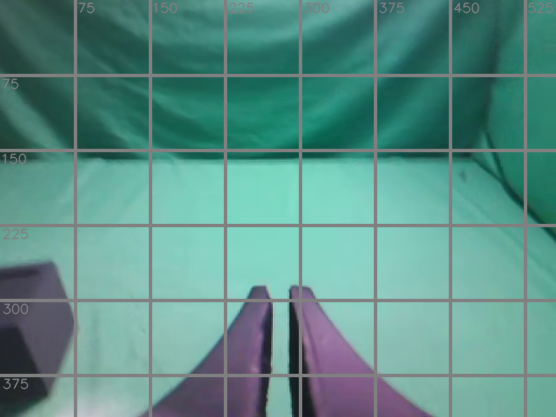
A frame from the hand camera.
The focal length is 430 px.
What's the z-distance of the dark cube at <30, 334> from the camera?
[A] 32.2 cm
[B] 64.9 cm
A
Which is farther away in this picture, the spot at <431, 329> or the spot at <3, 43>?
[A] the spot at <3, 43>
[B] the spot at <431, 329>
A
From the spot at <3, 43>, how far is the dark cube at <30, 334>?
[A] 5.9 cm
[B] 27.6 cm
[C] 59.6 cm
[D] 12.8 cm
C
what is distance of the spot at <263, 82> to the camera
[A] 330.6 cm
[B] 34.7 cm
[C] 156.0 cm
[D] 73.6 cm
D
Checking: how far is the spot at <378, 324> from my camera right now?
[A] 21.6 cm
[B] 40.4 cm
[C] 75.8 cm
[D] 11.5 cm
B
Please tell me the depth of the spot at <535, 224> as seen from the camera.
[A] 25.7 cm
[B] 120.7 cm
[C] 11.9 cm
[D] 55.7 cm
D
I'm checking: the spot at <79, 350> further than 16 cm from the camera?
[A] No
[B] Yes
B
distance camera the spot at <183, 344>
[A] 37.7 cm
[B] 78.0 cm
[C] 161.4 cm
A
